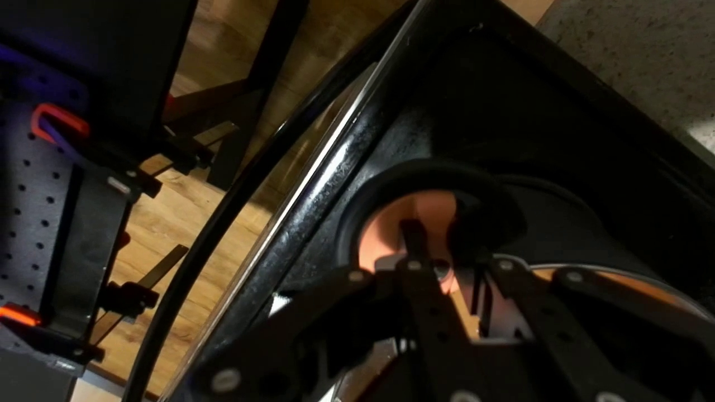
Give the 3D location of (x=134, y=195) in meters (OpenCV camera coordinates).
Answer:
(-0.179, -0.006, 0.324)

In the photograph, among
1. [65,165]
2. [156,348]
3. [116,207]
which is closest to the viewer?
[65,165]

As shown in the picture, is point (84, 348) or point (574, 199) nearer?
point (574, 199)

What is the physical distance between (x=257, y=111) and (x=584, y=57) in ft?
3.15

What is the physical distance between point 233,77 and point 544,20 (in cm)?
101.0

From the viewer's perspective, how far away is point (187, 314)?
1514mm

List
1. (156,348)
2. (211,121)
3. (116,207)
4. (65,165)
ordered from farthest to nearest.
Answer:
(211,121), (156,348), (116,207), (65,165)

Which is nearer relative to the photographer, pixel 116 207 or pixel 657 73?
pixel 657 73

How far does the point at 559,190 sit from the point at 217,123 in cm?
42.7

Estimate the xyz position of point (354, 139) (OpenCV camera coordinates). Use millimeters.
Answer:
(-4, -48, 315)

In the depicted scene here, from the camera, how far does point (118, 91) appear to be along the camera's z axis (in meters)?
0.34

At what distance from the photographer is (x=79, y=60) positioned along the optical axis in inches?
12.89

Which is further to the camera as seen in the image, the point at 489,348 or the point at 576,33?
the point at 576,33

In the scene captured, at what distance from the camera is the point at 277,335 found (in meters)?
0.10

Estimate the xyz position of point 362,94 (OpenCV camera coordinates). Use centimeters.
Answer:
(0.2, -8.6, 32.5)

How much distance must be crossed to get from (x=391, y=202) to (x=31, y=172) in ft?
1.16

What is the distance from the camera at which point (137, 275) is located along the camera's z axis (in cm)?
144.8

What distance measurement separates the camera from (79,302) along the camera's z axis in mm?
421

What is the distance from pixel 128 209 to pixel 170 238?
1.09 m

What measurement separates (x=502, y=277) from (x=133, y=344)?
6.043 ft

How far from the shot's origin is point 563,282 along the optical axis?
0.386 feet

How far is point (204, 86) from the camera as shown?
46.70 inches

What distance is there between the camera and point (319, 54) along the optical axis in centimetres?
117.3
